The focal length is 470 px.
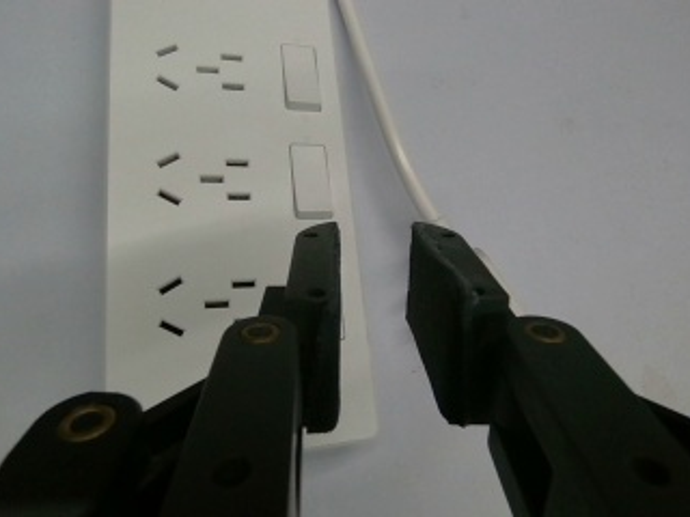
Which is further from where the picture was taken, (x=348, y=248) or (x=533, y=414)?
(x=348, y=248)

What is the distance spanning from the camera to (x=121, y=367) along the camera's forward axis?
14.0cm

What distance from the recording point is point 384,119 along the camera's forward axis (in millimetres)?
197

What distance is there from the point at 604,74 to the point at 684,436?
0.866ft

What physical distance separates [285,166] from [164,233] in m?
0.05

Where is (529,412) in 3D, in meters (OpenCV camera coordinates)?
(0.026, 0.022, 0.065)

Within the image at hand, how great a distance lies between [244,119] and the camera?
171 millimetres

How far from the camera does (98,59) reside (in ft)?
0.61

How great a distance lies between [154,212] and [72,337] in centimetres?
5.2

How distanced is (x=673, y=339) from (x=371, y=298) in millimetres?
163

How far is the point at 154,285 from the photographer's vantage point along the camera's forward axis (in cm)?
14.8

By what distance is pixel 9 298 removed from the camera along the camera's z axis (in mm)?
156

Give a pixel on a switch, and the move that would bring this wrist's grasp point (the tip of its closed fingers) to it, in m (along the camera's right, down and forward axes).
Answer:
(311, 177), offset (-0.022, -0.032, 0.060)

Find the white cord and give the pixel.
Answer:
(387, 130)

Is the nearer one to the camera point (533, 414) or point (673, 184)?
point (533, 414)

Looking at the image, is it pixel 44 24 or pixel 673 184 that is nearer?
pixel 44 24

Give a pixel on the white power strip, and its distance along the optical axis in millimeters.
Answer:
[233,205], 162 millimeters

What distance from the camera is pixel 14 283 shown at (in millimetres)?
158

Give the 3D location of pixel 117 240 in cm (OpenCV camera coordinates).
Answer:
(-7.3, -0.6, 14.9)

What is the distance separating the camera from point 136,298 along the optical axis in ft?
0.48
